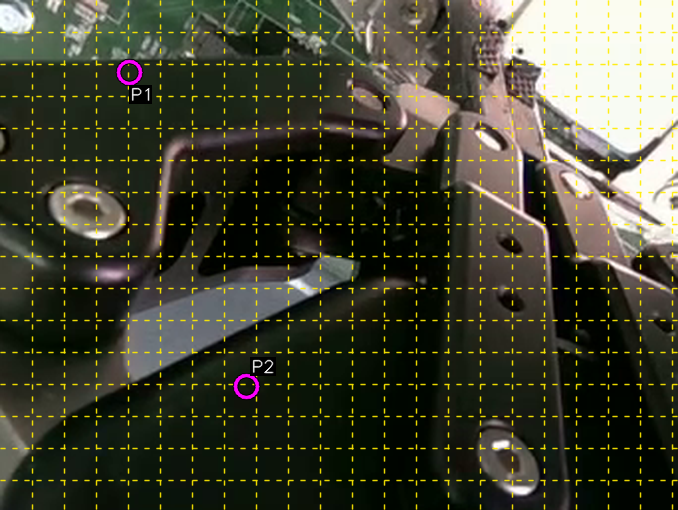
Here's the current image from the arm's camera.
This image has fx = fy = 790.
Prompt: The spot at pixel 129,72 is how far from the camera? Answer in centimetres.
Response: about 9.6 centimeters

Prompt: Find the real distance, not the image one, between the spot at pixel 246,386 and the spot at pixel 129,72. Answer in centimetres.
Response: about 4.3 centimeters

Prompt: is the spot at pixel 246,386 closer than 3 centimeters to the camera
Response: no

